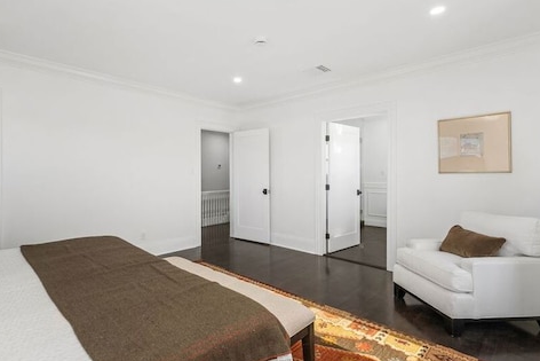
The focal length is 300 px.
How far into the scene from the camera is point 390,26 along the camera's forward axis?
277 centimetres

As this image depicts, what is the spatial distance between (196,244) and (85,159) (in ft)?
7.29

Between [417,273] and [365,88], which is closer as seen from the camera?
[417,273]

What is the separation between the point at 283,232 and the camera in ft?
17.2

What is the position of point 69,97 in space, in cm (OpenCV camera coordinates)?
(-251, -103, 349)

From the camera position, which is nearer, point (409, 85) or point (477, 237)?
point (477, 237)

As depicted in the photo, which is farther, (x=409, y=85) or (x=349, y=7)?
(x=409, y=85)

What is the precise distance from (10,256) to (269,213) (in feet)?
12.3

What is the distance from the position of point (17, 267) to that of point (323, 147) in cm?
393

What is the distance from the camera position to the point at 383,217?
7130 millimetres

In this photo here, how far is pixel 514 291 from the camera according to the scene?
8.45 ft

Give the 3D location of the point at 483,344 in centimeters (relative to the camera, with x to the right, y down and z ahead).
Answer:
(153, 119, 242)

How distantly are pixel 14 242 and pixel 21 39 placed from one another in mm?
2157

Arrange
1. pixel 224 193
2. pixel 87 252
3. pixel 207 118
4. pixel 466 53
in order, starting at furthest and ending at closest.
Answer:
pixel 224 193 > pixel 207 118 > pixel 466 53 > pixel 87 252

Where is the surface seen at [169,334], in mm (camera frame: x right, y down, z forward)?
(-395, 594, 1159)

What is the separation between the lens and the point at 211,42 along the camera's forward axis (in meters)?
2.92

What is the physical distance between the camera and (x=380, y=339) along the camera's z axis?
2386mm

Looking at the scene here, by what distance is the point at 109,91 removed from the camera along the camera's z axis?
3879 mm

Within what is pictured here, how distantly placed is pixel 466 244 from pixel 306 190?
238 cm

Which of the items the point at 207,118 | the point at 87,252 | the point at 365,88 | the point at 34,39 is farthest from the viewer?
the point at 207,118

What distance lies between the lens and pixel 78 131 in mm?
3590

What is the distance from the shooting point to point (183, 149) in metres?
4.82

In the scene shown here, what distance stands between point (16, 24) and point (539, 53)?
4.85 metres
